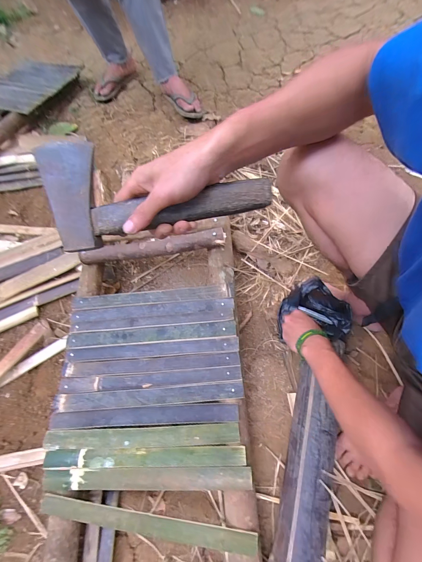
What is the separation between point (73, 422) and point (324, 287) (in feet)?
2.007

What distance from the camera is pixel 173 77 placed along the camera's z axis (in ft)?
3.406

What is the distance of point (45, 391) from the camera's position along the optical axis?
667mm

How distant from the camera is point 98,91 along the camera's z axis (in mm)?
1115

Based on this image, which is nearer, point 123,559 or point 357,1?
point 123,559

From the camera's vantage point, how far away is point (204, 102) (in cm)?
112.1

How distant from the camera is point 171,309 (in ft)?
2.003

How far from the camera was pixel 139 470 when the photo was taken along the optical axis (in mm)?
495

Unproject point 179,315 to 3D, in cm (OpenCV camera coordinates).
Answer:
(-7.4, 8.3, 60.4)

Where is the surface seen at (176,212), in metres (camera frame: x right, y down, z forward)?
(-0.040, -0.080, 0.296)

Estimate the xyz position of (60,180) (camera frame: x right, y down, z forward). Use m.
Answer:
(-0.170, -0.113, 0.286)

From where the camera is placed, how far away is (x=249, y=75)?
1.173 metres

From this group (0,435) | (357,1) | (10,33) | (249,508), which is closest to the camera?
(249,508)

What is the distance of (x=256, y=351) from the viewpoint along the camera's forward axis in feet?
2.146

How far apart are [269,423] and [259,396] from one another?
5.9cm

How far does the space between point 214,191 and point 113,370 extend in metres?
0.471

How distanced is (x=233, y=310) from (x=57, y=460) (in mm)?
480

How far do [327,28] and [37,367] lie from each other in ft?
6.239

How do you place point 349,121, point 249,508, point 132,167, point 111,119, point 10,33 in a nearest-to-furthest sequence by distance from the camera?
1. point 349,121
2. point 249,508
3. point 132,167
4. point 111,119
5. point 10,33

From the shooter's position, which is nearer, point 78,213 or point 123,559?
point 78,213

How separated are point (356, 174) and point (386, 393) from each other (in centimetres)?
51.6

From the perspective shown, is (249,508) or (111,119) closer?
(249,508)

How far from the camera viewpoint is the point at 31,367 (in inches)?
27.03
